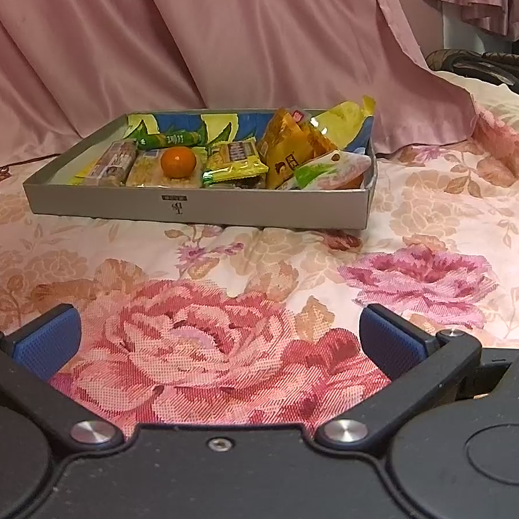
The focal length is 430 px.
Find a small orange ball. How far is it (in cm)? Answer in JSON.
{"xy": [178, 161], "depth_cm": 40.7}
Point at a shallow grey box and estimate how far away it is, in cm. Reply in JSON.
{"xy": [258, 208], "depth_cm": 35.7}
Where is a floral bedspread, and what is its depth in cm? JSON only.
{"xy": [207, 323], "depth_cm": 28.1}
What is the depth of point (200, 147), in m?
0.557
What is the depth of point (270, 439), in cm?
5.3
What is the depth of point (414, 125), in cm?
48.1
